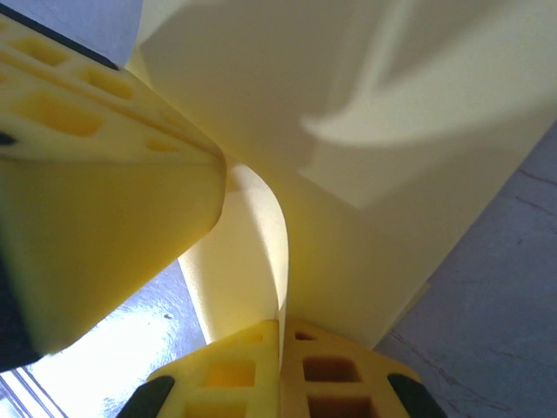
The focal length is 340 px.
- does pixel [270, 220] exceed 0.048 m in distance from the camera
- Yes.
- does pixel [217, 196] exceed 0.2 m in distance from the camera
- No.
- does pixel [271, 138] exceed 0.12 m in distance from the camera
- No.
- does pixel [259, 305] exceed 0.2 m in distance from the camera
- No.
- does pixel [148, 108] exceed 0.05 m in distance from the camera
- Yes.
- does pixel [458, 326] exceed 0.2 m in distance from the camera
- No.
